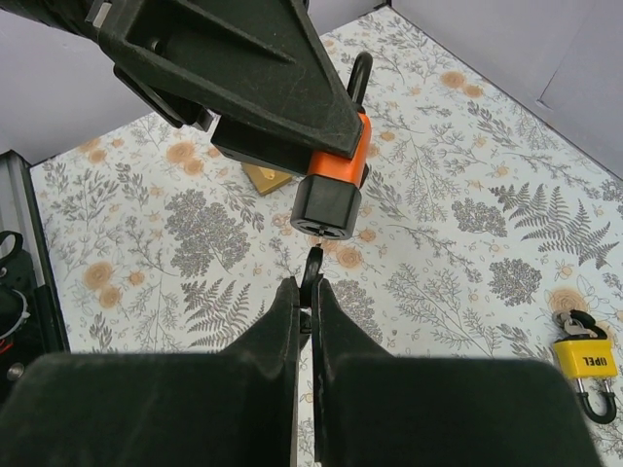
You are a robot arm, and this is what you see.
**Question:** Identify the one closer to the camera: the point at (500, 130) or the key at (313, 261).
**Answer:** key at (313, 261)

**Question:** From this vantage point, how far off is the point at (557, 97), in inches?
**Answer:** 21.2

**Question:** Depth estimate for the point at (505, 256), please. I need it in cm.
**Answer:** 45.7

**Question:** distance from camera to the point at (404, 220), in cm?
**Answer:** 49.6

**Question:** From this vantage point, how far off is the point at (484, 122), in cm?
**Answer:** 56.4

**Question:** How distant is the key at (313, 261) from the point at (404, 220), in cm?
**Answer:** 37.4

